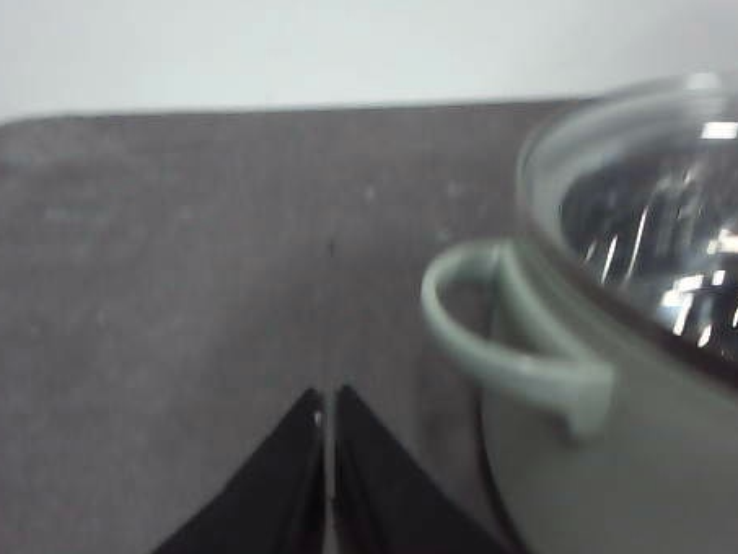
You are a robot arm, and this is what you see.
3D distance between the grey table mat at 123,298 and point 287,313 ... 10.6 centimeters.
3D distance between point 300,209 and point 31,408 ... 24.7 centimeters.
3D distance between point 178,419 and point 289,75 ... 45.7 centimeters.
3D distance between point 476,219 and point 691,98 ... 22.0 centimeters.
viewer distance to the grey table mat at 123,298 ... 46.0 centimeters.
